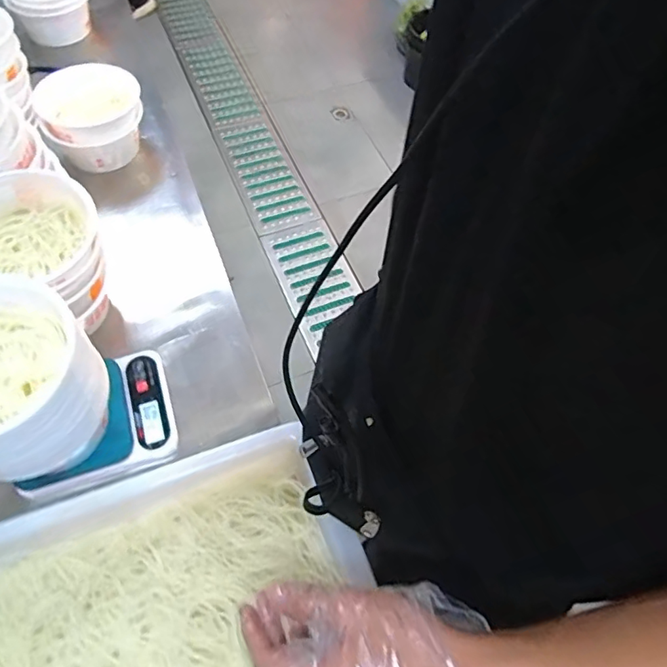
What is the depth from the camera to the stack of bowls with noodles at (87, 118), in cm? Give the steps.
Opposite edges: (32, 108), (143, 108)
Physical size across the view ~ 19.6 cm
Apparent size = 143 - 32 = 111 px
Focal length ~ 520 px
Distance = focal length * physical size / apparent size = 520 * 19.6 / 111 = 91.8 cm
